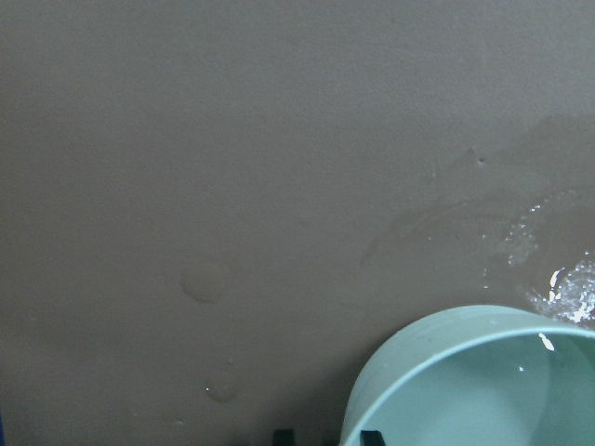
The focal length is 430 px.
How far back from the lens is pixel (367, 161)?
roughly 15.4 centimetres
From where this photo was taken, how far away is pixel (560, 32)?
roughly 14.6 centimetres
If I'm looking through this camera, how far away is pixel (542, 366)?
roughly 16.5 centimetres
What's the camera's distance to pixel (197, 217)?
roughly 15.8 centimetres
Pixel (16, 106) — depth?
roughly 14.9 centimetres
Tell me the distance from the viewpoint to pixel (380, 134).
roughly 15.3 centimetres
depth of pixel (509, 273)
roughly 16.3 centimetres
